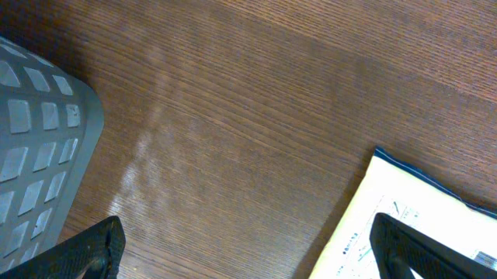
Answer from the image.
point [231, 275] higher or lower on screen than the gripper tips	lower
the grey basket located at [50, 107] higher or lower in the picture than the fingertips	higher
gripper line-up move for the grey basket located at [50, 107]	0.139 meters left, then 0.016 meters up
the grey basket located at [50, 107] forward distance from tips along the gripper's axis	0.097 meters
